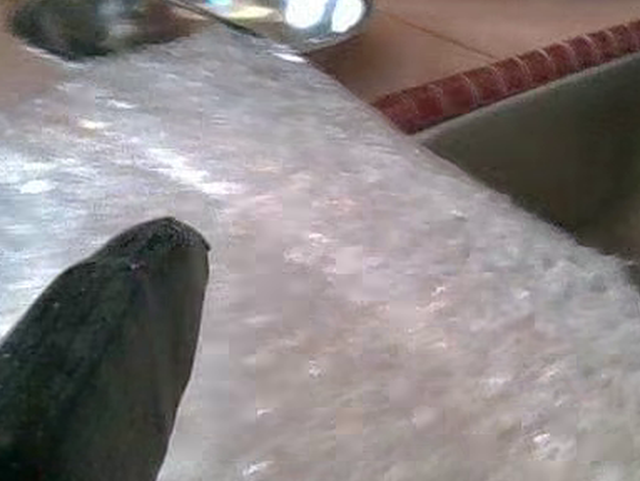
**Question:** What is the depth value of pixel (405,55)? (Unit: inches) Round it. Don't use digits.
**Answer:** Fourteen inches

**Question:** How far away does pixel (545,256) sit from the point where this was shot? (Unit: inches) Round it. Don't use digits.
**Answer:** Six inches

**Question:** nearer the camera? pixel (264,284) or pixel (340,92)
**Answer:** Pixel (264,284)

**Question:** What's the distance to pixel (423,313) from the camera position? (Unit: inches) Round it. Don't use digits.
**Answer:** Six inches

**Question:** Give me the depth of pixel (10,197). (Unit: inches) Round it. Don't use digits.
**Answer:** Eight inches

